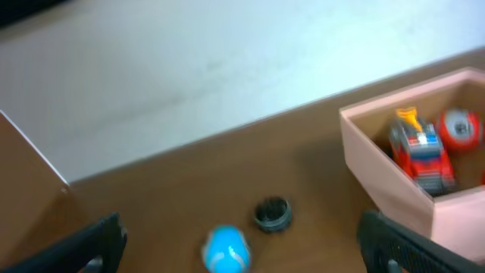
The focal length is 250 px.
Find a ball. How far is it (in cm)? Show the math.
Pixel: (226, 256)
Edge pixels: (202, 249), (248, 249)
Size in the image = 248 - 202 = 46 px
Actual size ≈ 5.7 cm
Distance = focal length × actual size / size in the image = 250 × 5.7 / 46 = 31.0 cm
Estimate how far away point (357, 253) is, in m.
0.288
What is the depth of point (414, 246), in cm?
6.5
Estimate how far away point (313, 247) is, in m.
0.312
